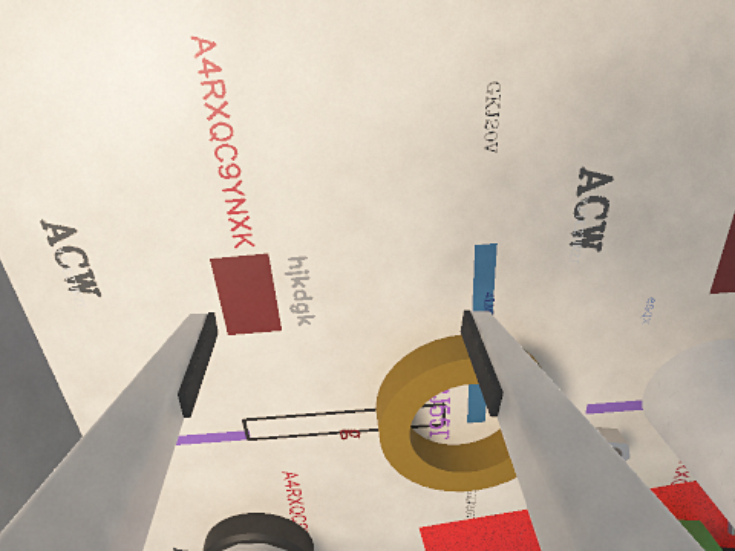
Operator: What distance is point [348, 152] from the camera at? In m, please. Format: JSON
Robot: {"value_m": 0.248}
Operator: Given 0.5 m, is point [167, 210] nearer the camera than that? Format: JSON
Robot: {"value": true}
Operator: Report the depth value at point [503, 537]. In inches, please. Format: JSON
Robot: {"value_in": 15.9}
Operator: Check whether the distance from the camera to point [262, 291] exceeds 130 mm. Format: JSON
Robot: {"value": true}
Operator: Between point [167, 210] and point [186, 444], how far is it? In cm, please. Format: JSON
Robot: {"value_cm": 17.6}
